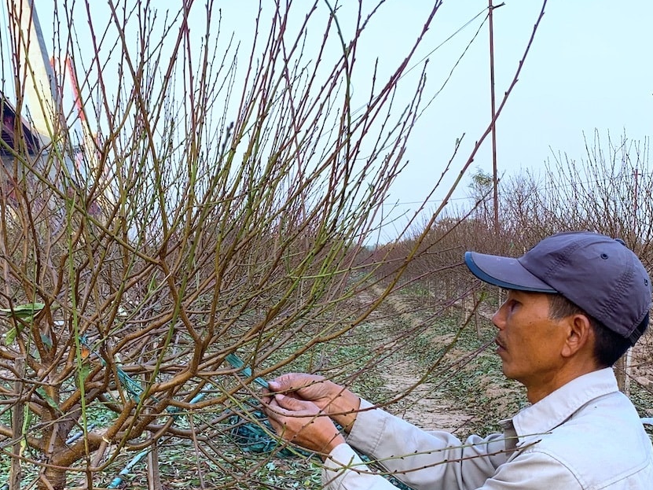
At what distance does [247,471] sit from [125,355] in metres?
0.75

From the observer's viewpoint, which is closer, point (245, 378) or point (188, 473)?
point (245, 378)

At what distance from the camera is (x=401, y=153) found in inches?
86.4

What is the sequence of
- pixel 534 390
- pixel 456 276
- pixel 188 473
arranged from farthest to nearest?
pixel 456 276 → pixel 188 473 → pixel 534 390

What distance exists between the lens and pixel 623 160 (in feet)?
31.1

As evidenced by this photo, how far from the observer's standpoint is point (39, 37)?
2.17m

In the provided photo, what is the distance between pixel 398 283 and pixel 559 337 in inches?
14.1

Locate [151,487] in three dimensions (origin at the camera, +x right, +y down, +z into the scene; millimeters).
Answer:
(-956, 1320, 4203)

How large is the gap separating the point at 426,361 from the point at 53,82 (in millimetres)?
10258

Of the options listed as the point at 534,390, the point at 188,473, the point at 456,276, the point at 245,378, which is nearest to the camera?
the point at 245,378

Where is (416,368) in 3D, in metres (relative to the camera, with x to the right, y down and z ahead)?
(1.27, 1.79, 11.54)

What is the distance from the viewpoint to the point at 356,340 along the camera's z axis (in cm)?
1299

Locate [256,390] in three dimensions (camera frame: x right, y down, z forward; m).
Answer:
(-0.16, 0.34, 1.83)

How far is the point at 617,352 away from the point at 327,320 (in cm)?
188

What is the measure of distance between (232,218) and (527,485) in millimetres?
1781

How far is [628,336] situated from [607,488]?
0.36m

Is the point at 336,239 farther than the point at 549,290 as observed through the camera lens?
Yes

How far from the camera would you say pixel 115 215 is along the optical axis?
159 cm

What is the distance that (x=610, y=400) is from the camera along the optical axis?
5.60 ft

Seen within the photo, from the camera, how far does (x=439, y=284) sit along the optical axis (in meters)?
18.9

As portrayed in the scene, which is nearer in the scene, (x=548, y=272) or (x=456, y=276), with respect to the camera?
(x=548, y=272)

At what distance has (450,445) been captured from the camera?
208cm

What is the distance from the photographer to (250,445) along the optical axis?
17.1ft
